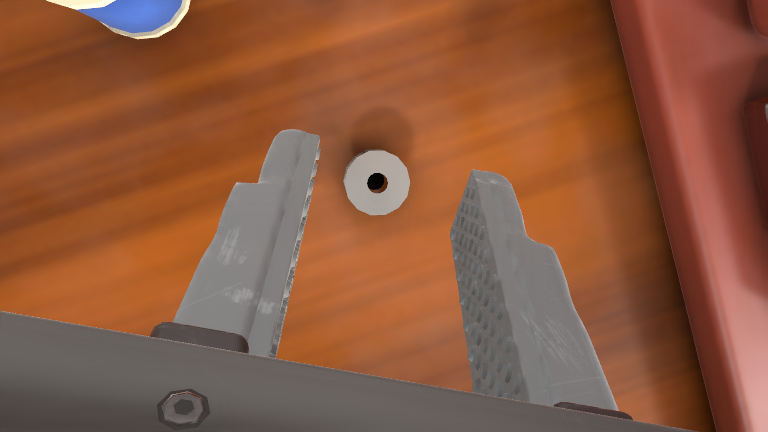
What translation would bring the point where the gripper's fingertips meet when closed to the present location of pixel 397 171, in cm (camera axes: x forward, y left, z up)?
(3.5, -0.3, 0.6)

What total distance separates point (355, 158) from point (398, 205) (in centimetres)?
2.0

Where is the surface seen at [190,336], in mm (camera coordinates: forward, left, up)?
(78, 25, -15)

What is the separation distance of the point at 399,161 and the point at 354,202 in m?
0.02

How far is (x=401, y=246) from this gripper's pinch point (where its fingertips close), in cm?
5.4

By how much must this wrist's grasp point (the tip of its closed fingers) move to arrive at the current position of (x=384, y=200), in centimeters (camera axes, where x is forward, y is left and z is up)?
(3.6, 0.1, -0.3)

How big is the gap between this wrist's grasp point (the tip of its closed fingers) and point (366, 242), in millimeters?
52

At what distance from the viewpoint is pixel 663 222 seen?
21.0 cm

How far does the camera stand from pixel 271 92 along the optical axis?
19.2 cm

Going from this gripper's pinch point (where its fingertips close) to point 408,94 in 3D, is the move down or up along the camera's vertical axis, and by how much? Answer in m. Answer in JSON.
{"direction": "up", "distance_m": 0.032}

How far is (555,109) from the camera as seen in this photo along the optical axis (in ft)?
0.66

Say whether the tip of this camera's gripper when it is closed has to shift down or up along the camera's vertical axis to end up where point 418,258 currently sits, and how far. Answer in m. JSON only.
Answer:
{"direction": "down", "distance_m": 0.022}

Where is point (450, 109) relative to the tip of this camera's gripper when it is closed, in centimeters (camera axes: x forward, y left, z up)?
(4.6, -2.1, 2.7)

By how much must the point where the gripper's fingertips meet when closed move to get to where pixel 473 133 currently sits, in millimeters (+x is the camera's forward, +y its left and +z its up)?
(47, -29, 20)

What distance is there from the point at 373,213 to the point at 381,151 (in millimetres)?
19

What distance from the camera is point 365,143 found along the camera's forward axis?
197mm

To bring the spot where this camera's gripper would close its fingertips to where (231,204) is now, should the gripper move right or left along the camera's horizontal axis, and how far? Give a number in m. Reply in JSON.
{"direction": "left", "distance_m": 0.029}

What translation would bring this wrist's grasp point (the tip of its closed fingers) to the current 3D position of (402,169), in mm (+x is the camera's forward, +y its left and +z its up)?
(35, -5, 7)

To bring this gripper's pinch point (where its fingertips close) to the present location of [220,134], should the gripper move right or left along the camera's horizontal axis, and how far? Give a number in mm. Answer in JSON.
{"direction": "left", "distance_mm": 53}

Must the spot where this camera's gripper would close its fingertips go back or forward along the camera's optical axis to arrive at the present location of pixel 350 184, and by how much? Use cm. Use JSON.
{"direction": "forward", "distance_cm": 3.4}
